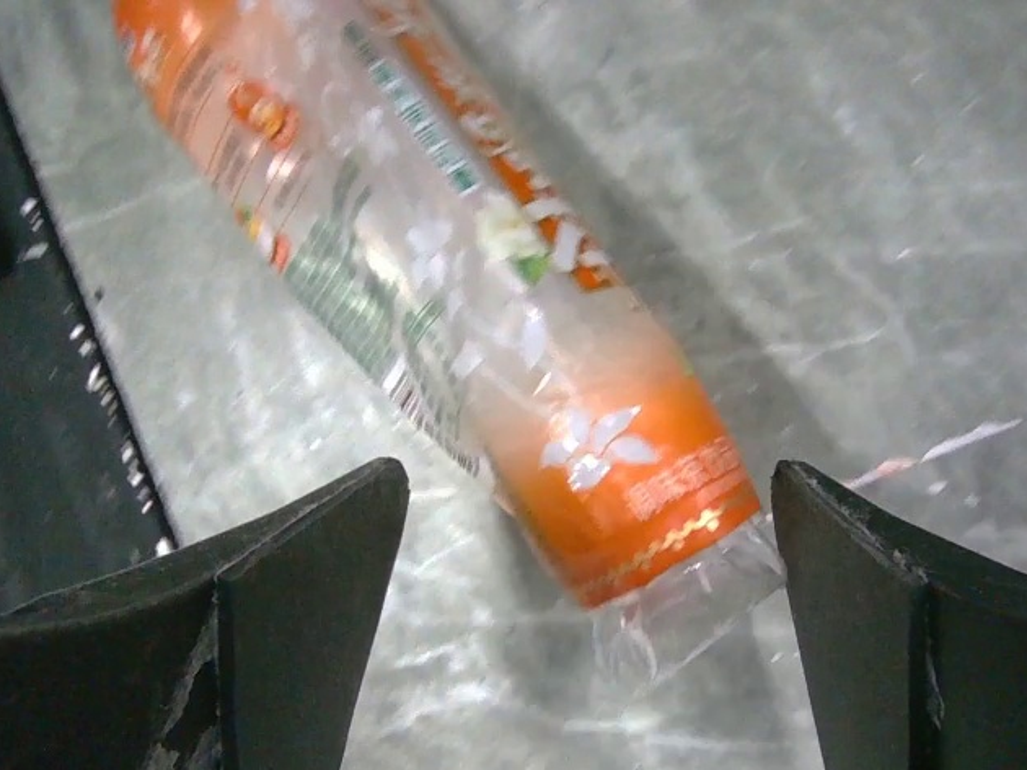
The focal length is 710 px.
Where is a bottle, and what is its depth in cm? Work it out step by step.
Pixel: (321, 101)
Edges: (360, 362), (566, 204)
Span in pixels = sqrt((566 - 360)^2 + (362 - 204)^2) = 260 px
True span: about 5.7 cm
Depth = focal length * true span / span in pixels = 710 * 5.7 / 260 = 15.6 cm
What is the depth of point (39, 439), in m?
0.195
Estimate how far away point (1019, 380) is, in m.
0.173
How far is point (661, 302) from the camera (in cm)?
18.1
